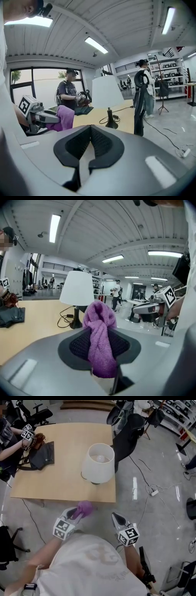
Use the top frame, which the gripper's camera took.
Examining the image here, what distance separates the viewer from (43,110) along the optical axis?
0.188m

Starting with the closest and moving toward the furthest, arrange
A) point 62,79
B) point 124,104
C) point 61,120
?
point 61,120, point 124,104, point 62,79

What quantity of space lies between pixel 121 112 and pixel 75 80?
3.101 metres

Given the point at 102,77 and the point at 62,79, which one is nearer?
the point at 102,77

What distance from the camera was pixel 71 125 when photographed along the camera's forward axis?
187 mm

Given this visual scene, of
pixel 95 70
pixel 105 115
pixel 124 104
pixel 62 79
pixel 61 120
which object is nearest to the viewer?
pixel 61 120

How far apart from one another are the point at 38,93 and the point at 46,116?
2.488m

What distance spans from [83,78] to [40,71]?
2.358m

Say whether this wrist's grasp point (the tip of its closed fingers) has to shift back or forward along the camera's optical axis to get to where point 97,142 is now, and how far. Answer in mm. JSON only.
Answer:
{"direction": "back", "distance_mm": 23}

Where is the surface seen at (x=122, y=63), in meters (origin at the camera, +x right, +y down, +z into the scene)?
(2.507, -3.450, 5.110)

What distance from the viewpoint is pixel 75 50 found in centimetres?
189.0

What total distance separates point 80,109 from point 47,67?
8.669 ft

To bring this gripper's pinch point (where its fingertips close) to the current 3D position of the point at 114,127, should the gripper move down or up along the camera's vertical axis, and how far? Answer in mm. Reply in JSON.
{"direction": "down", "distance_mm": 160}

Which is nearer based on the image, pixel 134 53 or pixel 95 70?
pixel 134 53

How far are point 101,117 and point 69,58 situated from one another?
10.123 ft

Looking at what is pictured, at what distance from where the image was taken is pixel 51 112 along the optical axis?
21.3cm

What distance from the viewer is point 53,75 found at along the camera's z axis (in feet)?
6.763

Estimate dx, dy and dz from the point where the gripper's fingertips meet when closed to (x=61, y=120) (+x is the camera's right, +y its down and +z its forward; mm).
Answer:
(-114, 36, 75)

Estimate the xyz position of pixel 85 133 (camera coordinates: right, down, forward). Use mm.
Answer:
(-20, 61, 88)

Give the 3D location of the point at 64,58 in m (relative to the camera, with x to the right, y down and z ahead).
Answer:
(-1.518, -1.888, 2.081)

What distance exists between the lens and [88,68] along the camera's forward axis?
11.866ft

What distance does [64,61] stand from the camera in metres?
2.089

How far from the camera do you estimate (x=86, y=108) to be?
0.880 m

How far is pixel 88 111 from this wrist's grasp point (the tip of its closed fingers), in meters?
0.723

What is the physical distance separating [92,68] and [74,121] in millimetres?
4097

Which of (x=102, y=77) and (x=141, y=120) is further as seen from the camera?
(x=141, y=120)

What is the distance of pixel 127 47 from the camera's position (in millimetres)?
2326
